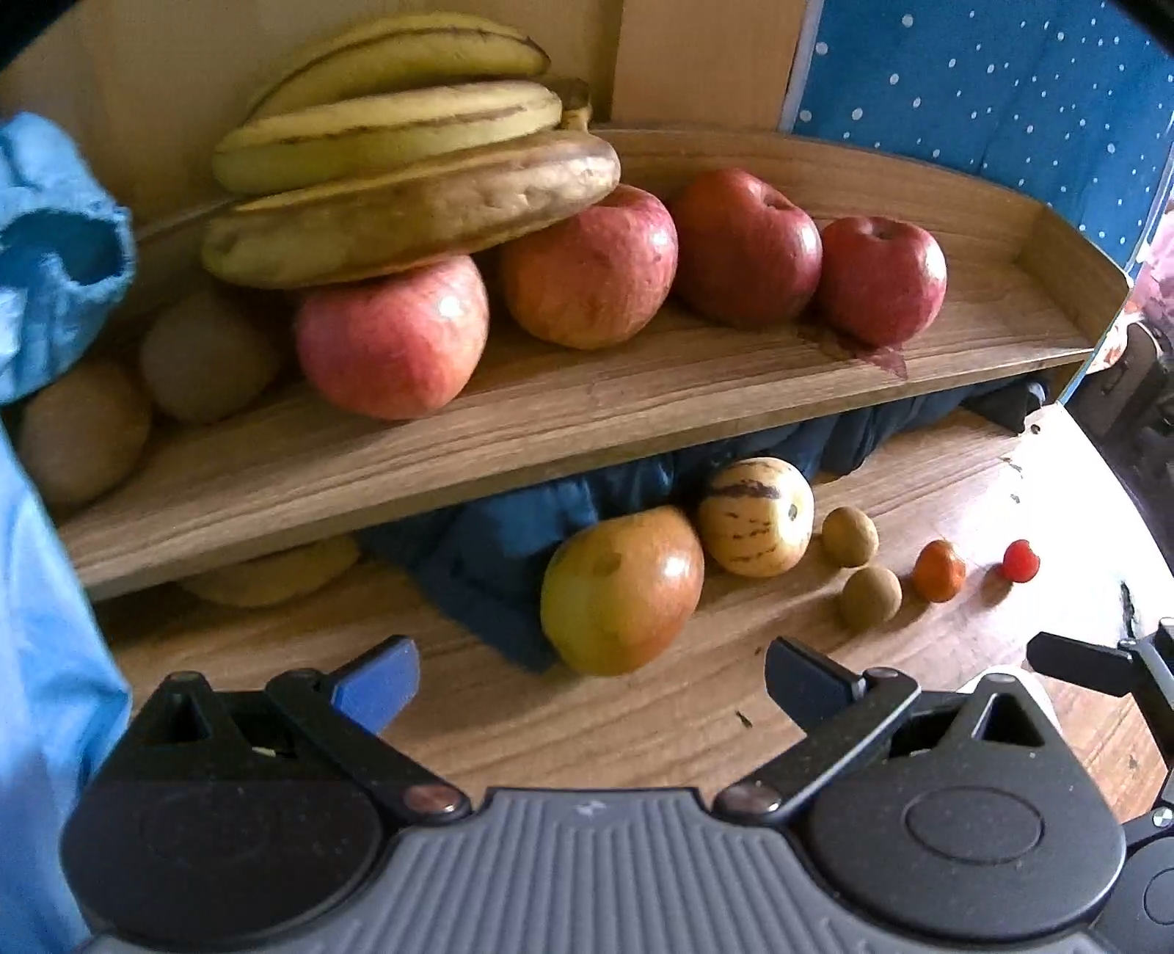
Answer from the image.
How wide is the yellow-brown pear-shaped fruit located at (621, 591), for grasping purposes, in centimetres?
6.2 cm.
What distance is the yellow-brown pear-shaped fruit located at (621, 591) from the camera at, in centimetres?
17.2 cm.
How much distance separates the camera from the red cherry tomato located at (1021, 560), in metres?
0.221 m.
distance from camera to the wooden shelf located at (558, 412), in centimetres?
18.1 cm.
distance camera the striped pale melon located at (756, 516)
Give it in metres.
0.194 m.
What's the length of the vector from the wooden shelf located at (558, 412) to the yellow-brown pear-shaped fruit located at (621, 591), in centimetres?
6.3 cm.
